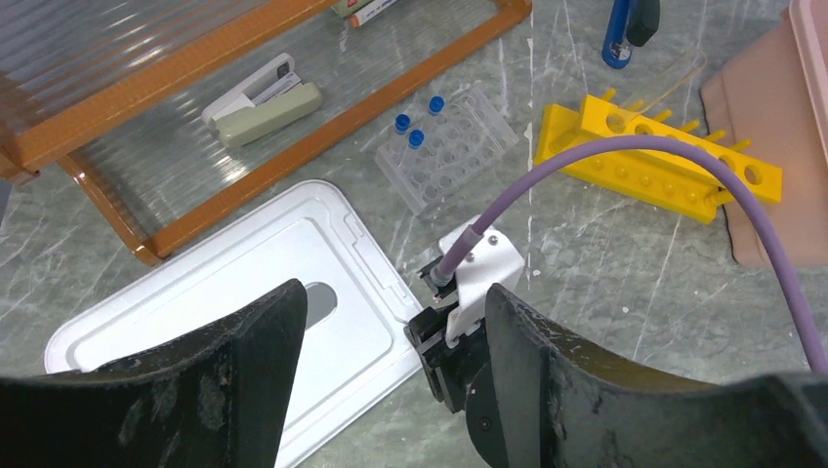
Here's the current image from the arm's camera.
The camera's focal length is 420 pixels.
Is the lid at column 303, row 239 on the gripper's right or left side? left
